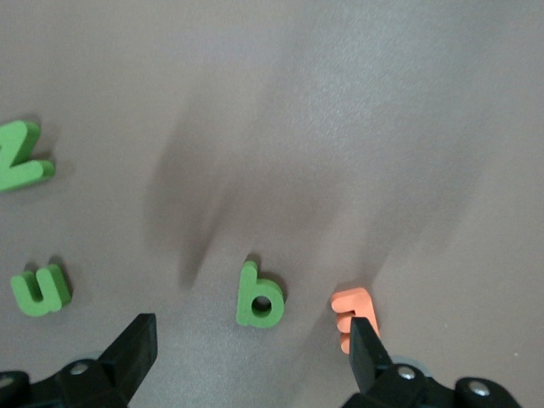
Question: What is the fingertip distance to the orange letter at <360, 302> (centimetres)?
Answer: 5.7 cm.

